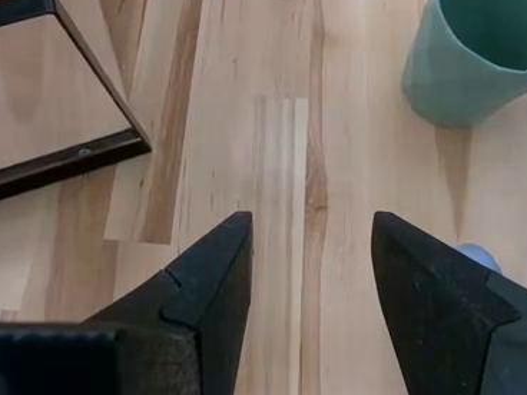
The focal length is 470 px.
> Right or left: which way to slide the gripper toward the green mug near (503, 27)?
Right, no doubt.
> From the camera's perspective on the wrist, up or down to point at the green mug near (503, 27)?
In the picture, up.
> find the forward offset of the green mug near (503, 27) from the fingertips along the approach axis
Roughly 235mm.
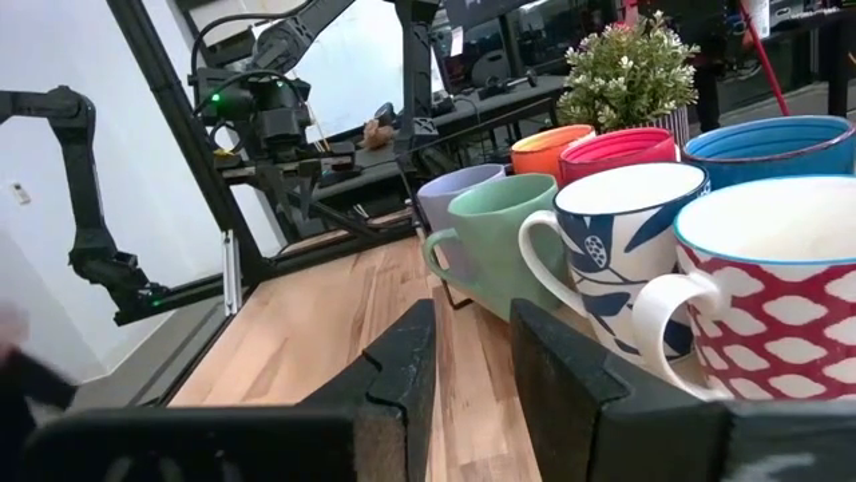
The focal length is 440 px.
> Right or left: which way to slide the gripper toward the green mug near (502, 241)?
Right, no doubt.
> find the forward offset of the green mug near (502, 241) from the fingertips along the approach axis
Roughly 202mm.
